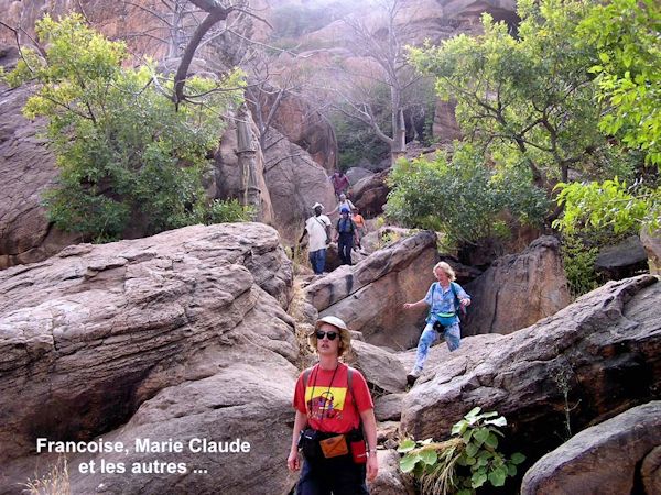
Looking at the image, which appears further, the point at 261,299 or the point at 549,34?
the point at 549,34

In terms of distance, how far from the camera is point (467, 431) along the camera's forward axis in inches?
212

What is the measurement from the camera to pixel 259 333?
282 inches

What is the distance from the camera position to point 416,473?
18.0 feet

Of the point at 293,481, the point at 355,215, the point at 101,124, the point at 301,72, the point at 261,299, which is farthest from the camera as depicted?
the point at 301,72

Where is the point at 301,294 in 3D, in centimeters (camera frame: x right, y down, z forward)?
(-47, 75, 987)

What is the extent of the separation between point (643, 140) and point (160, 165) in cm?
806

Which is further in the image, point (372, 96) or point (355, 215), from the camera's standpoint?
point (372, 96)

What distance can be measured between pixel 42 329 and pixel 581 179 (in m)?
10.4

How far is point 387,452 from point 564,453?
1677 mm

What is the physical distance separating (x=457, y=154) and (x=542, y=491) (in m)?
9.43

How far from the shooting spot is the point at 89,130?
10656 millimetres

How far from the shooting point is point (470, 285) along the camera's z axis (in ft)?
40.2

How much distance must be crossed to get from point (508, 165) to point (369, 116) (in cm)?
1315

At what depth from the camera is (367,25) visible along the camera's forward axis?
105ft

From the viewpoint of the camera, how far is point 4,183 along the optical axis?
11.5 meters

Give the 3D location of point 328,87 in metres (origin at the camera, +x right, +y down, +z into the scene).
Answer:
(-0.07, -6.75, 25.91)

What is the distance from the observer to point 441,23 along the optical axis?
30750mm

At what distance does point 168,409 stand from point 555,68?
10.0 m

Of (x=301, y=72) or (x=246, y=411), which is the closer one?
(x=246, y=411)

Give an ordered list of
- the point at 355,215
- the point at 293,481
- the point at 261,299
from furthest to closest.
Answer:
the point at 355,215
the point at 261,299
the point at 293,481

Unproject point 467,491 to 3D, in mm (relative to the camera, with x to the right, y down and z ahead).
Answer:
(1165, 2072, 5223)

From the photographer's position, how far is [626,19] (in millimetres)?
4691
